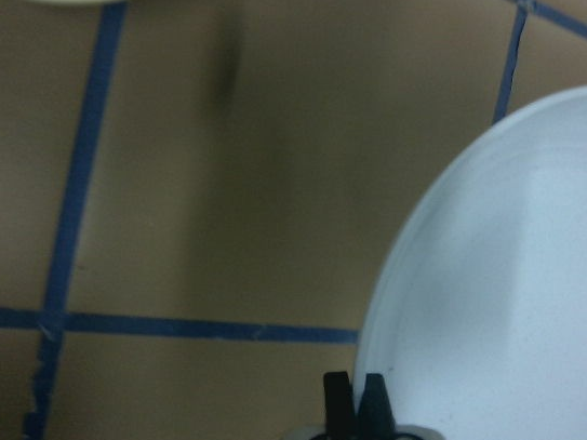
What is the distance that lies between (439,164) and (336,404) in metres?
0.241

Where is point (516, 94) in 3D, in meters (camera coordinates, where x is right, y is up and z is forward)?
(0.163, 0.092, 0.361)

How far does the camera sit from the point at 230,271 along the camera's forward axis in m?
0.294

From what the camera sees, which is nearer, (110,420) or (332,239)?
(110,420)

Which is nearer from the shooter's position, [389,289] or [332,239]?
[389,289]

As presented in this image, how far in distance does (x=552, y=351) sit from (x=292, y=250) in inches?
6.08

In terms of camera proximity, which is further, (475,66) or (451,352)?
(475,66)

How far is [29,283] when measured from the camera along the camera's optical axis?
254 mm

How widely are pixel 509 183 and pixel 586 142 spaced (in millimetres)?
34

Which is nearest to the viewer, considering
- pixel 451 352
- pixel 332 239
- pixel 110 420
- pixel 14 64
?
pixel 451 352

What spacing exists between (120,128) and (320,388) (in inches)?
7.86

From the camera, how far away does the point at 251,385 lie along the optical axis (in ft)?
1.002

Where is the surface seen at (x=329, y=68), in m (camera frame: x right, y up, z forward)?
(0.022, 0.092, 0.304)

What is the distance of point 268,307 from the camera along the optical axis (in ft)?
1.000

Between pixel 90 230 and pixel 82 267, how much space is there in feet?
0.064

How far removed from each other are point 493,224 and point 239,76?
0.166 metres

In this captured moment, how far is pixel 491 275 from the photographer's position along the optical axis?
19.1 centimetres

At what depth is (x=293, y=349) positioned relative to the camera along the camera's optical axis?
31.4 centimetres

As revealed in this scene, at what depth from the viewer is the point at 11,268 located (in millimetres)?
251

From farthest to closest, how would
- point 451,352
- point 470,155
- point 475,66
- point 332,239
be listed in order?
point 475,66 → point 332,239 → point 451,352 → point 470,155

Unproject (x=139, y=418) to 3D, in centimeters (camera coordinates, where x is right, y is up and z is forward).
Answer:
(-8.5, -11.1, 28.2)

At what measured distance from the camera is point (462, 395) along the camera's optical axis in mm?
193

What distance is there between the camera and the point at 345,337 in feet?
1.075
